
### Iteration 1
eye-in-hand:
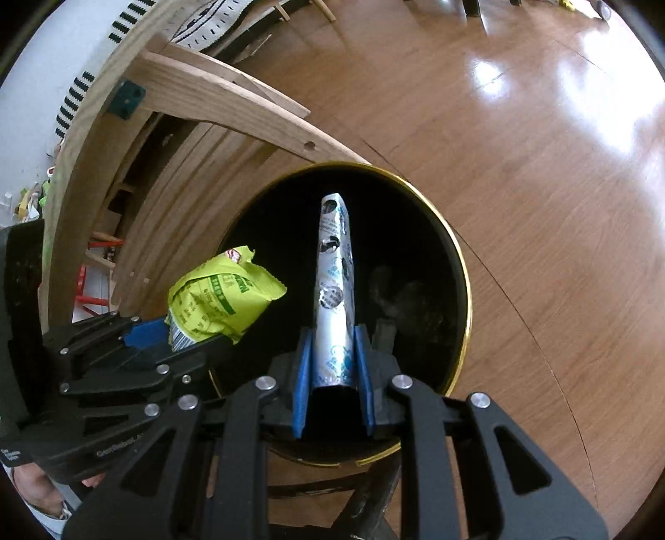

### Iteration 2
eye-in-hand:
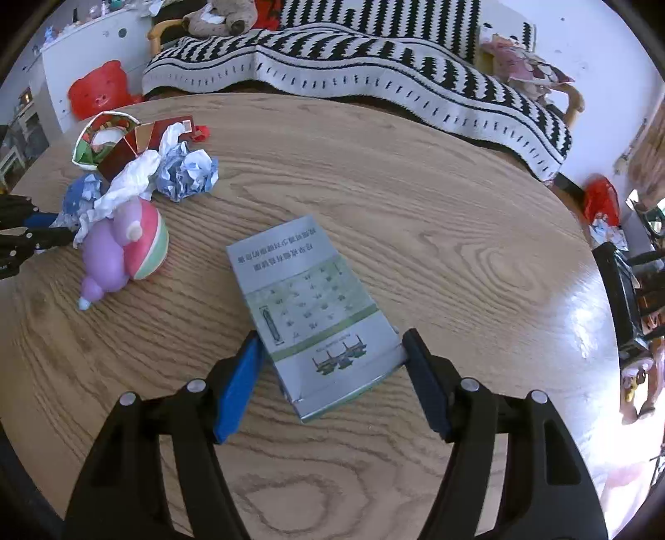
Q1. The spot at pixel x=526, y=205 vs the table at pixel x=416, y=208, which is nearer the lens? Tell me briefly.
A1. The table at pixel x=416, y=208 sits closer.

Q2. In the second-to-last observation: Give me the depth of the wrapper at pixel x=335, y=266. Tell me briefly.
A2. About 12.2 centimetres.

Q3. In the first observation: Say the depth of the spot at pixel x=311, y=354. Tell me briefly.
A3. About 9.7 centimetres.

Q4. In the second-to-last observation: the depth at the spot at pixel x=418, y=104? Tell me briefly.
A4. 47.2 centimetres from the camera.

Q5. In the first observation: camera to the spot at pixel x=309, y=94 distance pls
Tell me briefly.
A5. Approximately 62.6 centimetres.

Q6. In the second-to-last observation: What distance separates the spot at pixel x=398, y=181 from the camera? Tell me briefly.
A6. Roughly 17.1 centimetres from the viewpoint.

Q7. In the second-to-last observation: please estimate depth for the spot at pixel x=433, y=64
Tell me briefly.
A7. Maybe 47.0 centimetres.

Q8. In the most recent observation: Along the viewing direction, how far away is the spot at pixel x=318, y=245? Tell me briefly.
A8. Roughly 13.4 centimetres from the viewpoint.

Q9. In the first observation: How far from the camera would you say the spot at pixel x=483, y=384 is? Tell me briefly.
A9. Depth: 33.9 centimetres.

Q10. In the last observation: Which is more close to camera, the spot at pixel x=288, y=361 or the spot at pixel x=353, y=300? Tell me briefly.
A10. It looks like the spot at pixel x=288, y=361 is nearer.

